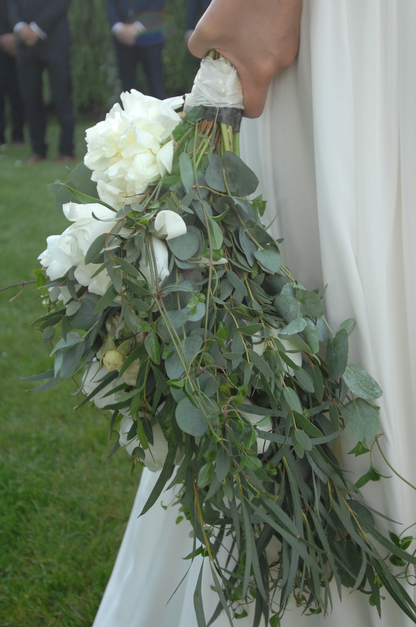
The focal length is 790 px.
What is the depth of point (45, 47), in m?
4.868
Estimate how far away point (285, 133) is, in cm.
98.3
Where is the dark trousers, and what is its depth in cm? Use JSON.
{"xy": [57, 89], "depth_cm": 488.8}
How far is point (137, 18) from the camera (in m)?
5.032
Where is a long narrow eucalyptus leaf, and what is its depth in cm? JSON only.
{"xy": [161, 480], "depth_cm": 84.6}
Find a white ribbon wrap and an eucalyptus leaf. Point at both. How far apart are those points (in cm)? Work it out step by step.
White ribbon wrap: at (215, 86), depth ≈ 91.6 cm
Eucalyptus leaf: at (338, 353), depth ≈ 86.4 cm
Gap across the image ≈ 33.4 cm
Depth gap = 91.6 - 86.4 = 5.2 cm
Total distance = √(gap across the image² + depth gap²) = √(33.4² + 5.2²) = 33.8 cm
